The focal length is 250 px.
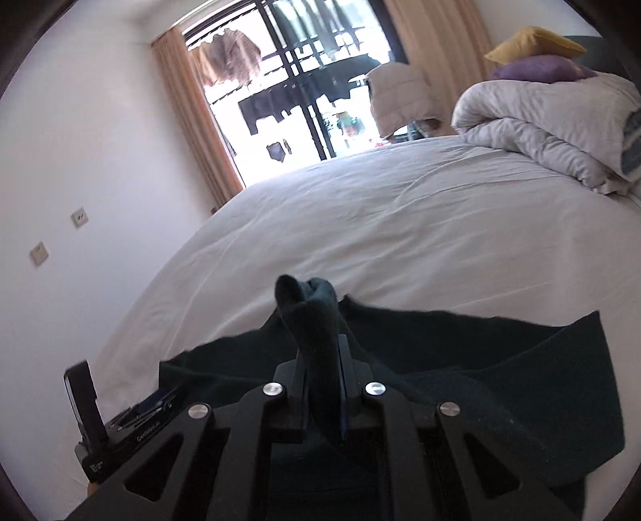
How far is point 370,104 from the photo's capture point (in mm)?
1529

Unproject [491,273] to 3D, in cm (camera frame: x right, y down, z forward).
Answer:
(22.5, -0.8, 27.0)

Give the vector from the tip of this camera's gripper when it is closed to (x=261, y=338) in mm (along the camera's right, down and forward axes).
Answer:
(-76, 37, 169)

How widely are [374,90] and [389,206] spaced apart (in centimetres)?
158.6

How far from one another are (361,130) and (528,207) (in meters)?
3.12

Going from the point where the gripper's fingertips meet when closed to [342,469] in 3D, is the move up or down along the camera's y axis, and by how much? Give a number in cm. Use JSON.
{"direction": "down", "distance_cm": 11.1}

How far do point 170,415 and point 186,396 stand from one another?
3.6cm

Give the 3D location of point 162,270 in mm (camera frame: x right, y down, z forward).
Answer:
(-508, -29, 677)

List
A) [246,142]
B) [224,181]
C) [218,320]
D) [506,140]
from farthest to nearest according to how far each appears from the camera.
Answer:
[246,142]
[224,181]
[506,140]
[218,320]

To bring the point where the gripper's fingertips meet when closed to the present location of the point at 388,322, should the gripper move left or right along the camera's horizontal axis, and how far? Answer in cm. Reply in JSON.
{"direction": "right", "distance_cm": 7.0}

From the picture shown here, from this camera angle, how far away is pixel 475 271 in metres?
0.28

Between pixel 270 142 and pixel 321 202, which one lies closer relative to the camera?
pixel 321 202

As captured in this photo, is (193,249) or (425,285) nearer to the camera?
(425,285)

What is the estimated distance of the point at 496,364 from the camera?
17.2cm

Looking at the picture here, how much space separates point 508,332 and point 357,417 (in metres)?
0.21

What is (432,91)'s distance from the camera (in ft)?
4.48

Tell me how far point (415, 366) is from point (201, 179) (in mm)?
2368

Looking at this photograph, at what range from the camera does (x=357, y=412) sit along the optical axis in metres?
0.07

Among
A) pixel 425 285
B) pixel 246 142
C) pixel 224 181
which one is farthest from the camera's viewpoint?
pixel 246 142

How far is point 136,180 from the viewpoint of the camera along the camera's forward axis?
1250 millimetres

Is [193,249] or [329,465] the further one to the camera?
[193,249]

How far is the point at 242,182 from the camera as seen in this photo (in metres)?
2.18

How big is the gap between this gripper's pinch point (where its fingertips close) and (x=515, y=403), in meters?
0.17

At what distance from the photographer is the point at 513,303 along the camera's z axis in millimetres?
222

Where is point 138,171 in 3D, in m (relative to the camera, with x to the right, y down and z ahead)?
(-1.288, -0.763, 1.267)

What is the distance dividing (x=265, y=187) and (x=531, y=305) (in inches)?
45.15

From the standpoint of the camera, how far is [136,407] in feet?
0.73
